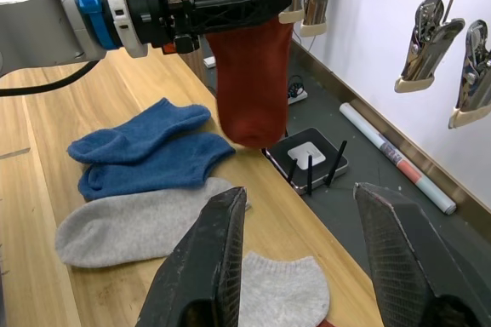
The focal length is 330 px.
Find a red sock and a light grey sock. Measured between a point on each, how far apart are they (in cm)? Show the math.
Red sock: at (256, 117), depth ≈ 37.5 cm
Light grey sock: at (112, 231), depth ≈ 33.3 cm
Difference in the image plane ≈ 18.6 cm
Depth difference = 37.5 - 33.3 = 4.2 cm
Straight-line distance = √(difference in the image plane² + depth difference²) = √(18.6² + 4.2²) = 19.1 cm
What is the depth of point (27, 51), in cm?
22.0
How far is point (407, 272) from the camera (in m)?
0.066
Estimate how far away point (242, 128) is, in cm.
38.5
